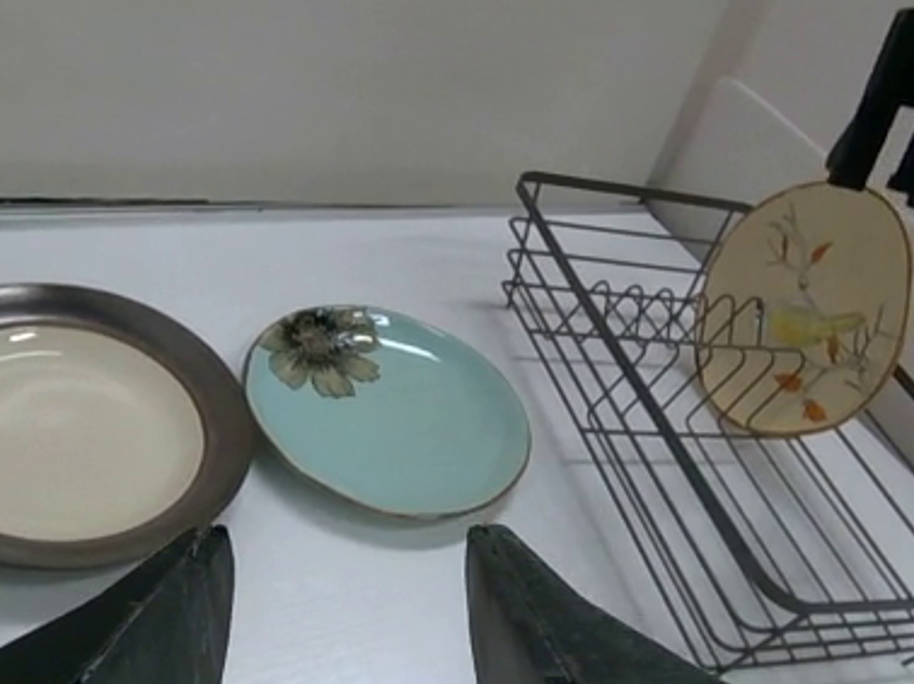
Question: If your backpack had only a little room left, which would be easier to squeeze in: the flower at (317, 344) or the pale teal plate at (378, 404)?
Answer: the flower

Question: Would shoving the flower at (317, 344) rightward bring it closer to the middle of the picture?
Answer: yes

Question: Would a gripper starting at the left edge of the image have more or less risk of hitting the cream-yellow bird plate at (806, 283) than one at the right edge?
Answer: less

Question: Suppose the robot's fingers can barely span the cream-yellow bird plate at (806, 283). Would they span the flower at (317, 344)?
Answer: yes

